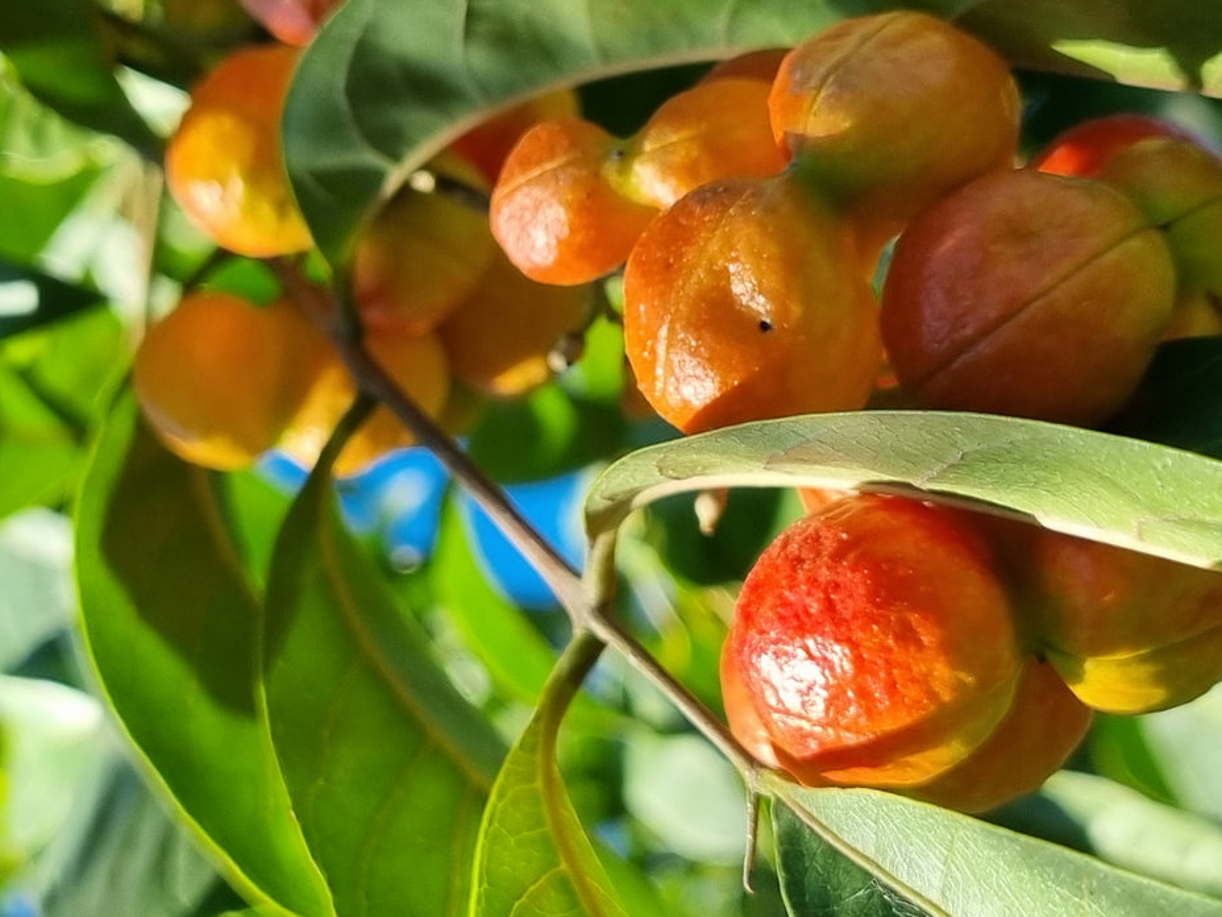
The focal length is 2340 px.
Q: i need the depth for the stem at x=519, y=528
[mm] Leave out the unit.
A: 182
Q: Guess how far the fruit capsule at x=1026, y=299 is from the lens. [mm] Leave out the unit.
A: 141
Q: Which sits closer to the camera, the yellow-green fruit at x=1129, y=618 or the surface at x=357, y=71, in this frame?
A: yellow-green fruit at x=1129, y=618
Q: what depth is the surface at x=880, y=733 at
[mm] Leave out the unit.
A: 144
Q: How far off is the surface at x=738, y=211 from whoever took this picture? [mm] Leave out the unit.
A: 144
